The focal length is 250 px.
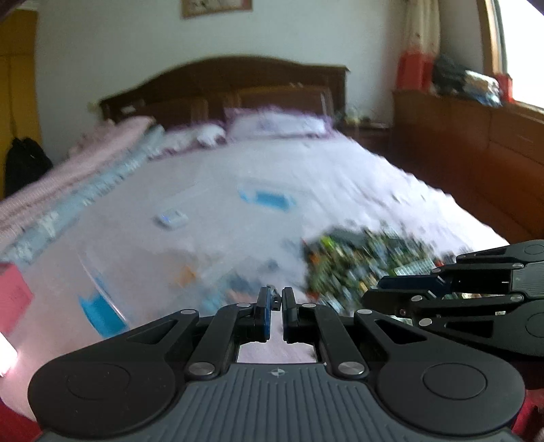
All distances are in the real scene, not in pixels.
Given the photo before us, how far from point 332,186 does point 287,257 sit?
39.5cm

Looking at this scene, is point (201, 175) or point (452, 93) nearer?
point (201, 175)

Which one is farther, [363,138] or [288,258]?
[363,138]

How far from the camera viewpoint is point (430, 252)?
1.421ft

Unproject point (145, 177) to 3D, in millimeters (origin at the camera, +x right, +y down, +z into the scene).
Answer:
(-613, -257, 1036)

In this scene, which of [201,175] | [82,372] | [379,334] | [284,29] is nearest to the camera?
[82,372]

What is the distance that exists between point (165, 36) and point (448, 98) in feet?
7.13

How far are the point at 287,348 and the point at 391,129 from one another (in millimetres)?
1926

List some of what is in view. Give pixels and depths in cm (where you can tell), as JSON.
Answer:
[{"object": "blue-and-clear container", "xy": [99, 306]}, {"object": "red box", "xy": [13, 299]}, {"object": "blue lid", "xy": [265, 198]}, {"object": "wooden cabinet", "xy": [476, 146], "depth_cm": 108.9}]

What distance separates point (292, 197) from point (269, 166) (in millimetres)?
336

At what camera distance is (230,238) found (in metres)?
0.53

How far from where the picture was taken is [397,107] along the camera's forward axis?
71.36 inches

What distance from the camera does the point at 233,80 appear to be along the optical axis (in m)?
1.68

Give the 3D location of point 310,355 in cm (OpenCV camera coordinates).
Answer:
(3.8, 14.7, 28.2)

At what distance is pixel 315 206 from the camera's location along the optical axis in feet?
2.10

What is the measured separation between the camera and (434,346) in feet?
0.20

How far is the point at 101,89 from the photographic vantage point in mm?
1570

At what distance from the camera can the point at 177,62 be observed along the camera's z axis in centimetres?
158.5
